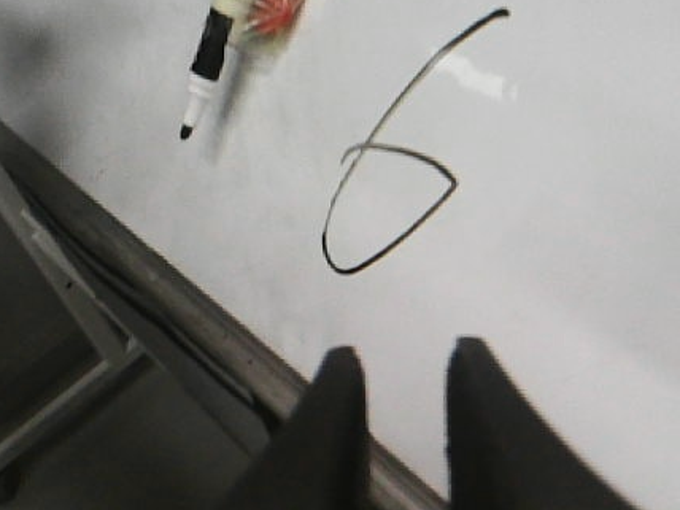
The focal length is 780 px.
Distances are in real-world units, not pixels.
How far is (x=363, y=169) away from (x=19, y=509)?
4.311 feet

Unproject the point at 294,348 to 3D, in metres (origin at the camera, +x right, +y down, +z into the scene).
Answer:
(-0.019, 0.039, 0.335)

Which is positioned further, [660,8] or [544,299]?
[544,299]

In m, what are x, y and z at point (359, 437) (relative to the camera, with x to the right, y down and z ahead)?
(0.002, 0.021, 0.093)

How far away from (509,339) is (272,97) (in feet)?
0.49

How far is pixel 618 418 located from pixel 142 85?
28.4cm

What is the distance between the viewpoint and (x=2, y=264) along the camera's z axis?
1315mm

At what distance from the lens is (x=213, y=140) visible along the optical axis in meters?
0.37

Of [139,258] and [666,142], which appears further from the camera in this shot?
[139,258]

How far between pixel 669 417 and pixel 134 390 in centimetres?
137.8

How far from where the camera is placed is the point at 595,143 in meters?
0.24

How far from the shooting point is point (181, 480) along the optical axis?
4.491 ft

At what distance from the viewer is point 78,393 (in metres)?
1.46

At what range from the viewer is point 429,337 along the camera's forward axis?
0.29 meters

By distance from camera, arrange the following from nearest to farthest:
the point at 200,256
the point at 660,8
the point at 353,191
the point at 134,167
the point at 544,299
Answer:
the point at 660,8 → the point at 544,299 → the point at 353,191 → the point at 200,256 → the point at 134,167

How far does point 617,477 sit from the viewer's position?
241 millimetres

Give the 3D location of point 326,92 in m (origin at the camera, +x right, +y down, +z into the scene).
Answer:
(-0.006, -0.066, 0.315)

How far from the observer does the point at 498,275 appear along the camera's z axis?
265 mm

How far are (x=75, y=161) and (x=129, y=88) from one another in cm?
6.2

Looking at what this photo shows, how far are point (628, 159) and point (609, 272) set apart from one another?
0.04 m

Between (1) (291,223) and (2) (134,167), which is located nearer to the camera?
(1) (291,223)

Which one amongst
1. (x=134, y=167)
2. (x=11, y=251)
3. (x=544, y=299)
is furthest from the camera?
(x=11, y=251)

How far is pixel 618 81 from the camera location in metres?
0.23
